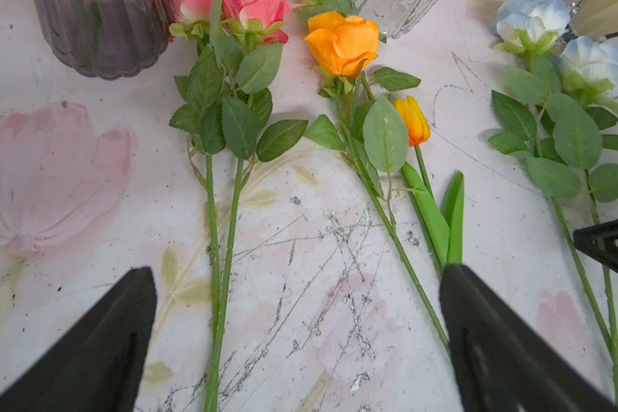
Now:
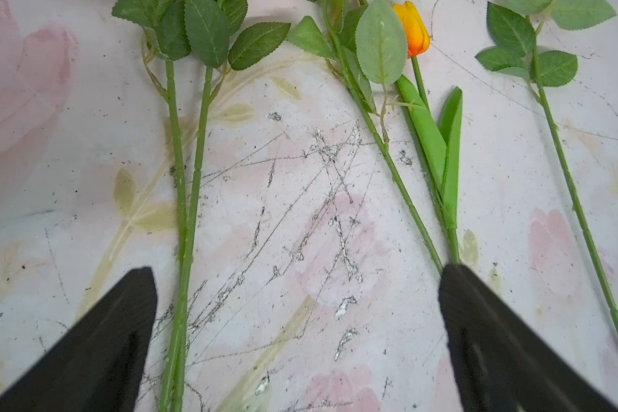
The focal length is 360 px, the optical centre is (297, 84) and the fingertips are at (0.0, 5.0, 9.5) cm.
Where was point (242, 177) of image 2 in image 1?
[267, 256]
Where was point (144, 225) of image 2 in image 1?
[184, 298]
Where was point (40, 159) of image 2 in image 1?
[105, 239]
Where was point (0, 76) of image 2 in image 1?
[78, 169]
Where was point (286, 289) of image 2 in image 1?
[305, 363]
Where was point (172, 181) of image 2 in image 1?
[208, 259]
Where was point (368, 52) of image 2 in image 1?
[374, 144]
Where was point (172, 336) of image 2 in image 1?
[205, 403]
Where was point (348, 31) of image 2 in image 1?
[357, 125]
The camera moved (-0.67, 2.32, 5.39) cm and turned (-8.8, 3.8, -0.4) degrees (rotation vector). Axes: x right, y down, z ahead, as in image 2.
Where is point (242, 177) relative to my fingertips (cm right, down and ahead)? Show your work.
Same point in image 1: (267, 256)
Lens distortion: small, but non-square pixels can throw off triangulation
Estimated depth ~ 24.7 cm
Right of the camera ~ -3.7 cm
Down from the camera ~ 6.0 cm
From the fingertips = (right, down, depth) - fingertips = (-3.7, 6.0, 24.7) - (0.0, 5.0, 9.5) = (-3.7, 1.0, 15.2) cm
Between the fingers? no
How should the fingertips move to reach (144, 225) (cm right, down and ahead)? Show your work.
Same point in image 1: (184, 298)
Lens distortion: small
With the camera's turn undone = (184, 298) rotated by (8.8, -3.8, 0.4) degrees = (165, 232)
Shift in x = 165 - 144 = 21 px
Pixels from centre = 165 - 297 = -132 px
Depth = (focal length * move right - pixels from centre * move ahead) / shift = (360 * (-0.67) - (-132) * 5.39) / 21 = (-241.2 - (-711.48)) / 21 = 470.28 / 21 = 22.4 cm
Right of the camera ~ -9.5 cm
Down from the camera ~ 8.3 cm
From the fingertips = (right, down, depth) - fingertips = (-9.5, 8.3, 22.4) - (0.0, 5.0, 9.5) = (-9.5, 3.3, 12.9) cm
Between the fingers? no
